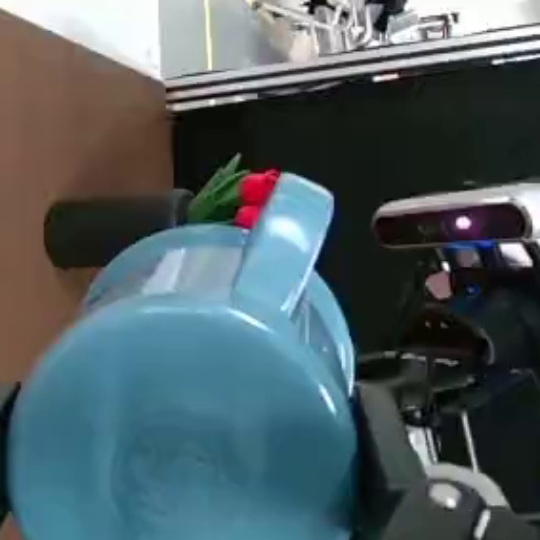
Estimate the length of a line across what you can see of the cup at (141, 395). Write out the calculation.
Actual size ≈ 6.0 cm
Endpoints: (18, 395), (352, 395)
Apparent size = 352 - 18 = 334 px
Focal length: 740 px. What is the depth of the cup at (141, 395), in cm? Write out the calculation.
Distance from the camera = focal length · actual size / apparent size = 740 · 6.0 / 334 = 13.3 cm
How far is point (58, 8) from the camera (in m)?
1.060
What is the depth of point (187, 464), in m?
0.132
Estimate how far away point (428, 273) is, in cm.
41.2
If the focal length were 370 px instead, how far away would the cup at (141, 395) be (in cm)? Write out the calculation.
Distance from the camera = focal length · actual size / apparent size = 370 · 6.0 / 334 = 6.6 cm
